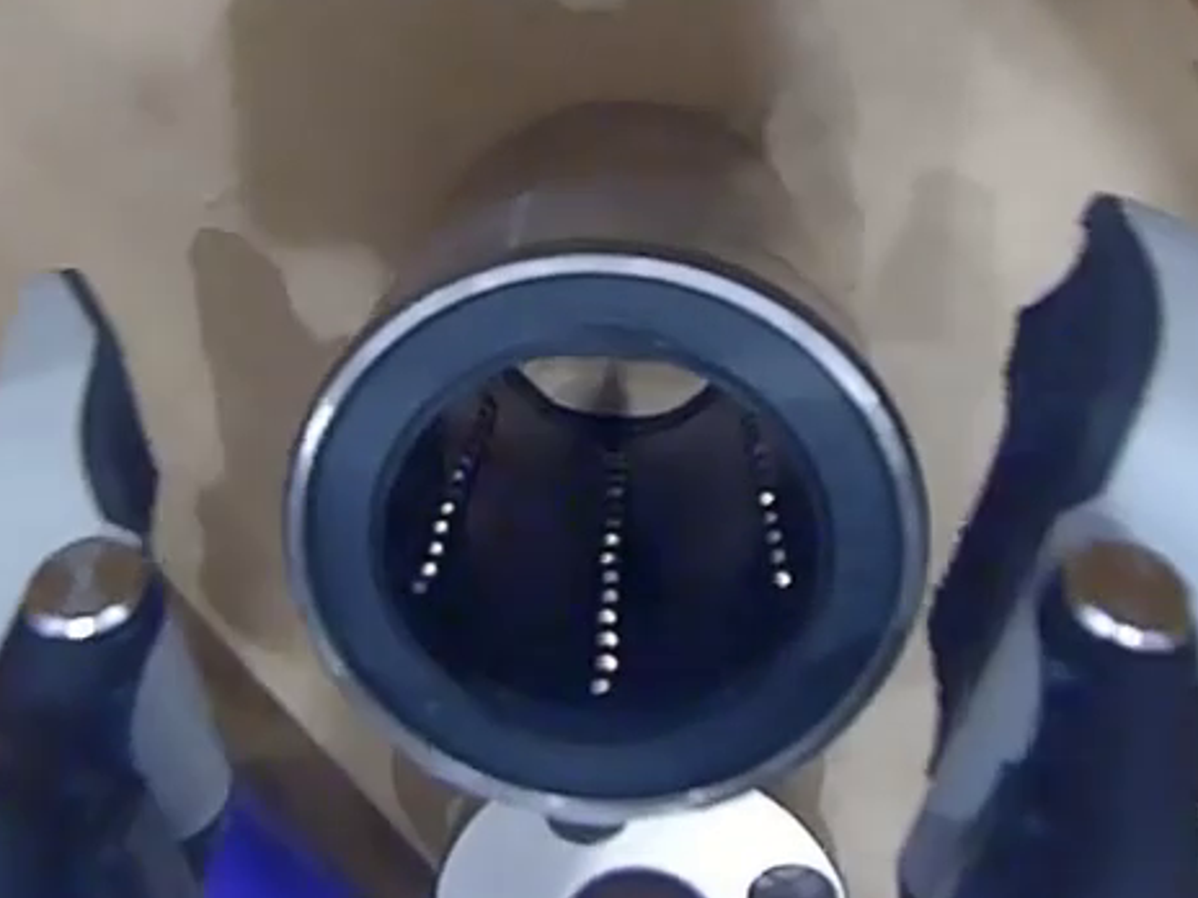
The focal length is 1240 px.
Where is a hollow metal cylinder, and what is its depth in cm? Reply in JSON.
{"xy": [602, 499], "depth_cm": 13.8}
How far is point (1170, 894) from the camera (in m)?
0.067
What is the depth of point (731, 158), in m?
0.134
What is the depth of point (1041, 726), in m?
0.075
